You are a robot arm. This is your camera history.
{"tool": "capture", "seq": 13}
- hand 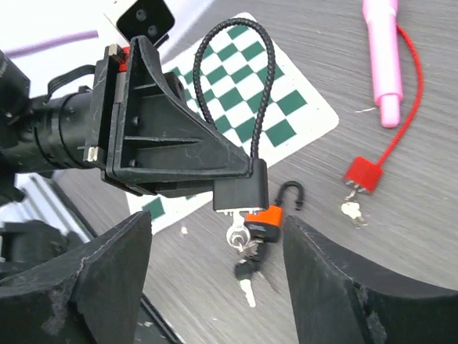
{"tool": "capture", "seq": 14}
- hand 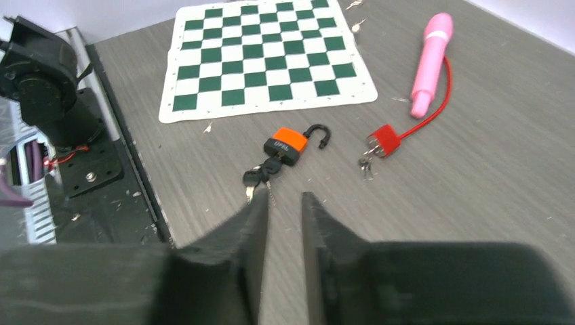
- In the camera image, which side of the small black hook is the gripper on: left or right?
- left
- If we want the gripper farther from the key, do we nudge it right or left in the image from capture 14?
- right
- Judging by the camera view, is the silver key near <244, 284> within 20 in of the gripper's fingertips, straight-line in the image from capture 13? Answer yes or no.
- yes
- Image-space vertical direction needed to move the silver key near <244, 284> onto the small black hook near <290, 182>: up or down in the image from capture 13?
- up
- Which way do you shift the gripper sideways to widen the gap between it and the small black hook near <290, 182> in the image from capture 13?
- left
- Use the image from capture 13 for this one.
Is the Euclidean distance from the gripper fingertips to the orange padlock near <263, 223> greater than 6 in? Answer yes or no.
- yes
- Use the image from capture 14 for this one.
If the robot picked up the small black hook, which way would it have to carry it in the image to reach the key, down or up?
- down
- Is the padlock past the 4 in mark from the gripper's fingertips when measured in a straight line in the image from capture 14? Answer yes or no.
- yes
